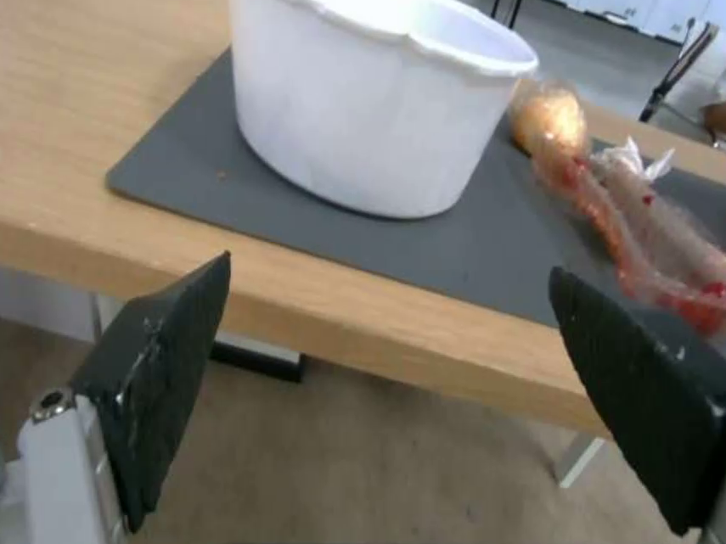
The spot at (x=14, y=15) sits 0.354 meters from the camera.
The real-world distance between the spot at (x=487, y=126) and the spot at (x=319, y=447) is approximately 0.907 meters.
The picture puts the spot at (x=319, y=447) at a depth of 1.067 meters.
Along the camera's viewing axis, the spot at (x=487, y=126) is 0.285 meters out.
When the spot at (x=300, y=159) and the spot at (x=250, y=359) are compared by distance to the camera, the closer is the spot at (x=300, y=159).
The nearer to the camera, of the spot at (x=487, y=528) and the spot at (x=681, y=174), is the spot at (x=681, y=174).
